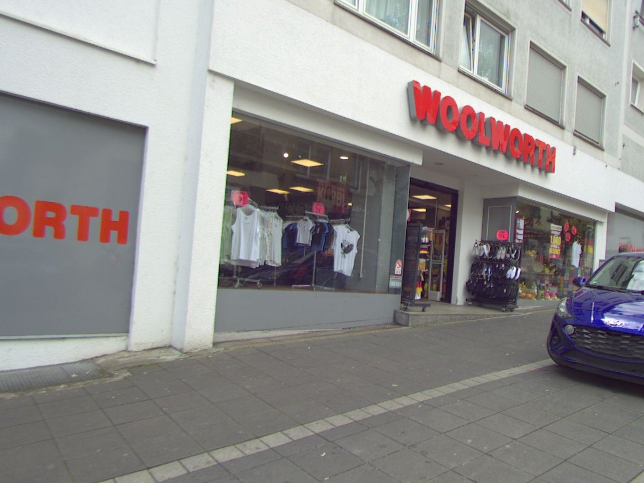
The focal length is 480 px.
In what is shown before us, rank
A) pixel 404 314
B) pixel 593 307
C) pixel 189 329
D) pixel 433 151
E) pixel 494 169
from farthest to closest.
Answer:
pixel 494 169
pixel 433 151
pixel 404 314
pixel 189 329
pixel 593 307

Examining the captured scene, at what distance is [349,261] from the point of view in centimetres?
836

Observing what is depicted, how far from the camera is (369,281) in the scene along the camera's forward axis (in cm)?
878

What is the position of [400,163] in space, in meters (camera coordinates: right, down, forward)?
(1.45, -1.38, 8.79)

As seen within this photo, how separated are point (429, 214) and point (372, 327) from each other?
9964mm

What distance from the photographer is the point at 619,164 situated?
44.2 feet

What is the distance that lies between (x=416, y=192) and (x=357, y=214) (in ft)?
20.5

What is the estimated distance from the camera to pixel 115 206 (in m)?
5.86

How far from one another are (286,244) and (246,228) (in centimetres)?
164

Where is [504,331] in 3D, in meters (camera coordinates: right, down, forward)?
(3.07, 1.45, 7.91)

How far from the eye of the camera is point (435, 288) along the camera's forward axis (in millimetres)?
11872

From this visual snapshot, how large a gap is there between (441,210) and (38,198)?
13.6m

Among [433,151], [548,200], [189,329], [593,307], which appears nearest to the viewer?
[593,307]

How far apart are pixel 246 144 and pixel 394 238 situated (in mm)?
3997

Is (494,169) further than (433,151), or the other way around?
(494,169)

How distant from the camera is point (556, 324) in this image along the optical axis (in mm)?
5545

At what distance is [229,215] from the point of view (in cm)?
715

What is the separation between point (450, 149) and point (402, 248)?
6.46ft

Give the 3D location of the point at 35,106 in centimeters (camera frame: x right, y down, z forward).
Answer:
(-304, -138, 539)

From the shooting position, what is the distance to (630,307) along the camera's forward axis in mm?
4992

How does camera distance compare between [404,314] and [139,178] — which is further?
[404,314]

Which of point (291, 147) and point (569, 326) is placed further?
point (291, 147)

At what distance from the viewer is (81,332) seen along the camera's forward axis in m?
5.61
